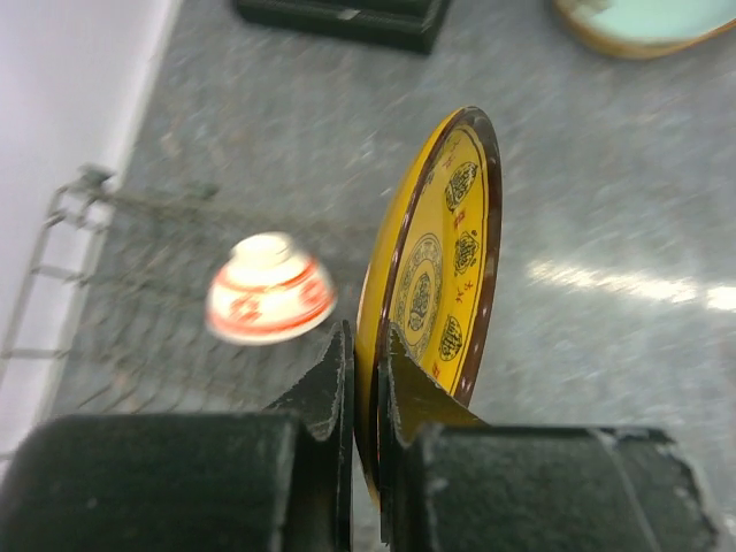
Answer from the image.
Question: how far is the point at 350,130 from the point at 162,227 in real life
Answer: 9.5 in

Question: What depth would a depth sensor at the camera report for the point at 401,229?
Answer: 4.7 in

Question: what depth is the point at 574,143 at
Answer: 17.2 in

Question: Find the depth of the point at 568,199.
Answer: 16.8 in

